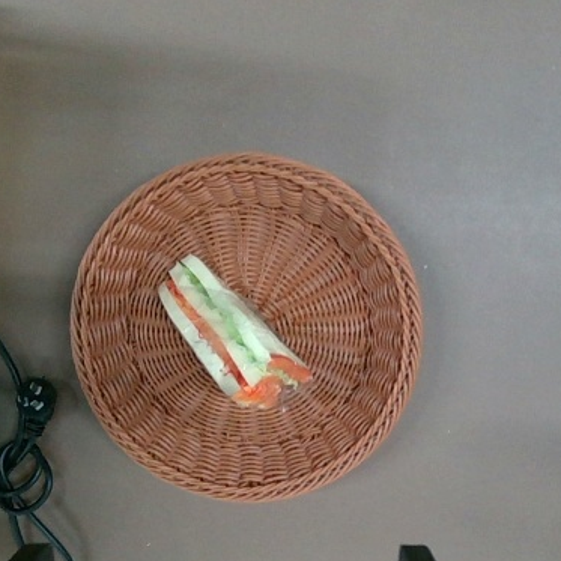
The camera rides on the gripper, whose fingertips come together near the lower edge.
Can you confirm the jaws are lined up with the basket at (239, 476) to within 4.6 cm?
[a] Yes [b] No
b
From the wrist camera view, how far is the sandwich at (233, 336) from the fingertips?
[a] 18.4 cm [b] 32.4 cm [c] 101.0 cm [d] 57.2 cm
b
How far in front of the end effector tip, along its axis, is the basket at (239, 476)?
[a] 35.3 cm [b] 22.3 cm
a
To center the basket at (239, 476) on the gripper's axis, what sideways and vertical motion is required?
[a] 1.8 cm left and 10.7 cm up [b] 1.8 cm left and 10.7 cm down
b
